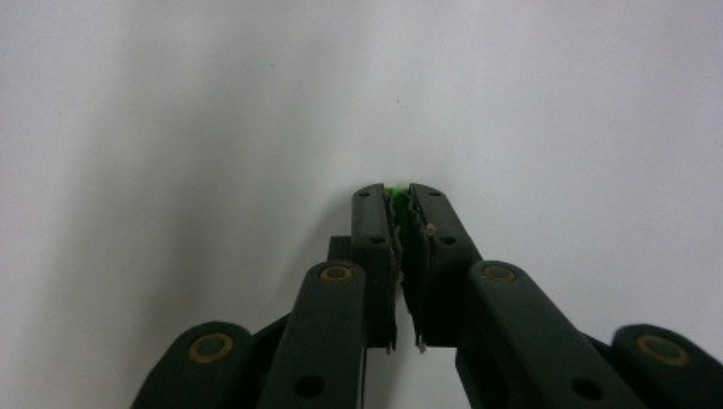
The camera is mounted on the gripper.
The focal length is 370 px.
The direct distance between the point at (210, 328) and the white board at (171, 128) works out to 2.7 inches.
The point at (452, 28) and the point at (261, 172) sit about 2.7 inches from each other.
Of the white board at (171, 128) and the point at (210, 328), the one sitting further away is the white board at (171, 128).
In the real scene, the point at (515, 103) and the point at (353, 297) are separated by 3.1 inches, point to point.
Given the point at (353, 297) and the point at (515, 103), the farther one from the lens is the point at (515, 103).
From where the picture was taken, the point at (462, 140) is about 4.3 inches away.
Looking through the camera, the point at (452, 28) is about 4.2 inches away.
